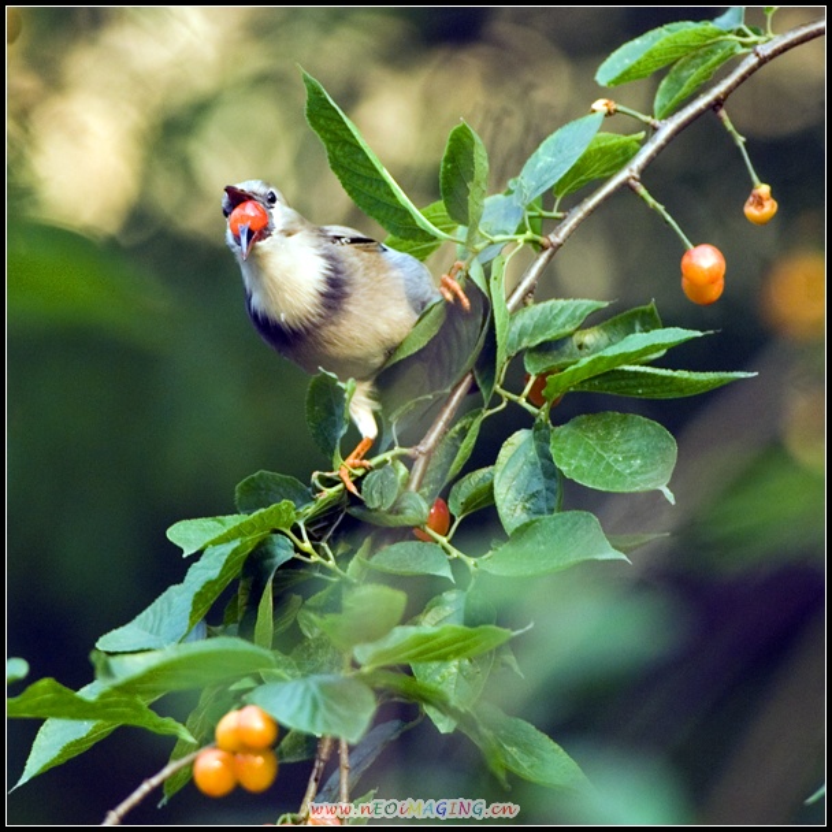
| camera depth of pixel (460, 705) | 26.1 inches |
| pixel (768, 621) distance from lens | 41.9 inches |
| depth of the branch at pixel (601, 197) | 31.4 inches |
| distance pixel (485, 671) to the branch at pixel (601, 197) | 9.3 inches |
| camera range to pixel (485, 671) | 26.8 inches |
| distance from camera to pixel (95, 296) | 21.0 inches |
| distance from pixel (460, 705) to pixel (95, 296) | 8.9 inches |
